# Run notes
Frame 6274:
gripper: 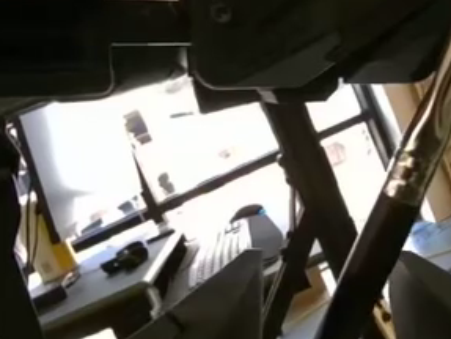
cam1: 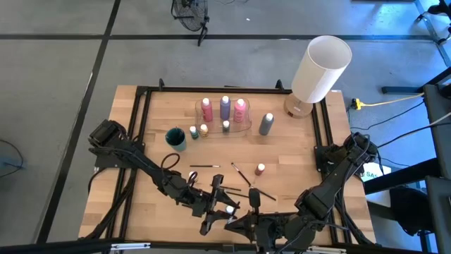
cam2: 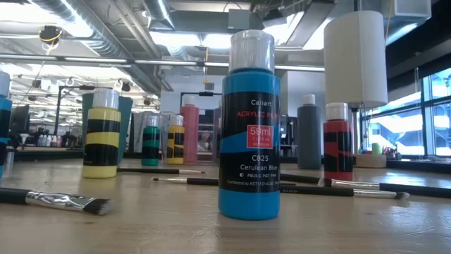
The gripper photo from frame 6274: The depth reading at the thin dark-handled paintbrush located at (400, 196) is 8 cm.
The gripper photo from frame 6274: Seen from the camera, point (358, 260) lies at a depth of 9 cm.
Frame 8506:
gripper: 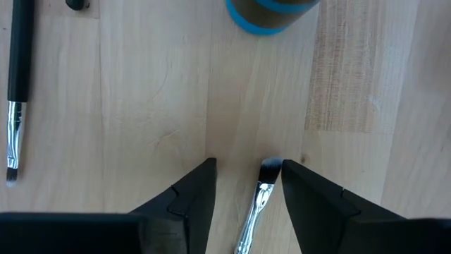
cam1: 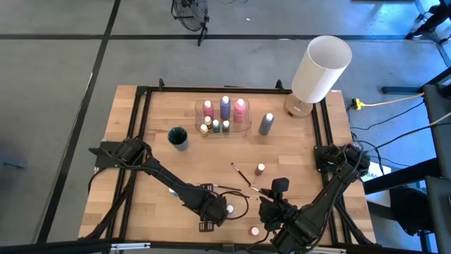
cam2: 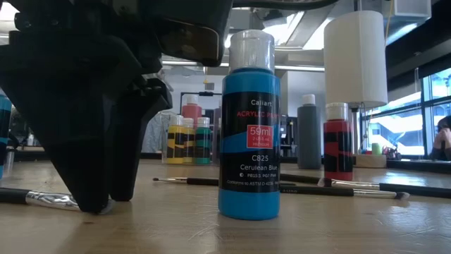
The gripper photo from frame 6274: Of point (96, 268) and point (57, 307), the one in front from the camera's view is point (57, 307).
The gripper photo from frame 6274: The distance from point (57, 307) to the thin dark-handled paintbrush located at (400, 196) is 106 cm.
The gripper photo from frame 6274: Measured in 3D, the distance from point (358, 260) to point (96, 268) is 121 cm.
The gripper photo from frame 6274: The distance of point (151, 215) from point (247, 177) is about 63 cm.
